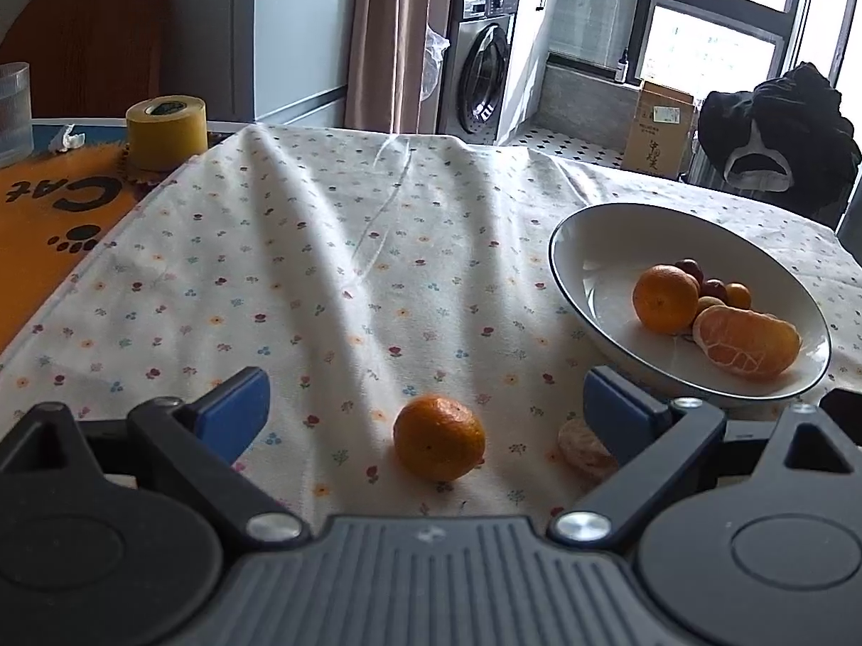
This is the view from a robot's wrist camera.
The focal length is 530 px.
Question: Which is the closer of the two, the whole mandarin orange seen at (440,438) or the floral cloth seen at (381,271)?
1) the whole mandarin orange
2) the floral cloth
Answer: 1

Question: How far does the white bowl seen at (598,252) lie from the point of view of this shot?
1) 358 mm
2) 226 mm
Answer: 1

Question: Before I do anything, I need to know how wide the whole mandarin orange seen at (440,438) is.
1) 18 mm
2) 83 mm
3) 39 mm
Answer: 3

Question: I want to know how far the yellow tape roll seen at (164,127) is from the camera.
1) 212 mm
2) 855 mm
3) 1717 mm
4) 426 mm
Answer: 4

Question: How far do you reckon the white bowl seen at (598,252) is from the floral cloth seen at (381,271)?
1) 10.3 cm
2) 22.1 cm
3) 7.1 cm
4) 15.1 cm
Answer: 4

